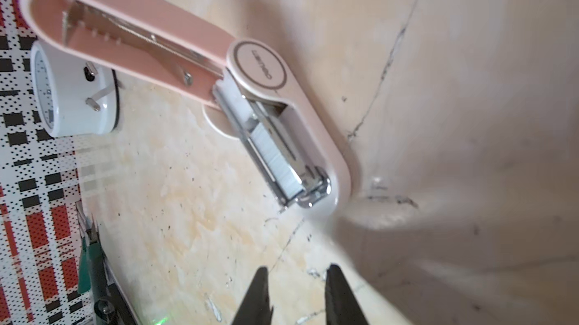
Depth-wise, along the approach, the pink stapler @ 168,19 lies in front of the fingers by 1.4 in.
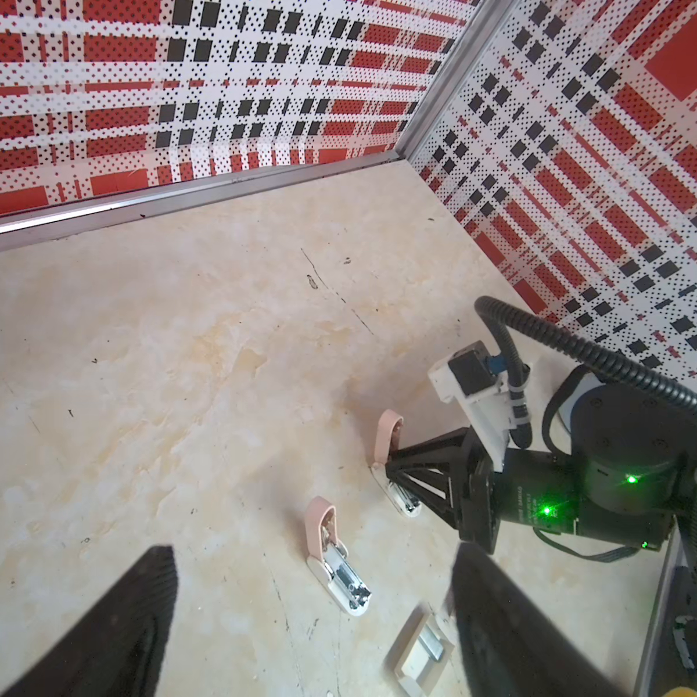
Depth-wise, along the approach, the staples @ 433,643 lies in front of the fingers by 5.6 in.
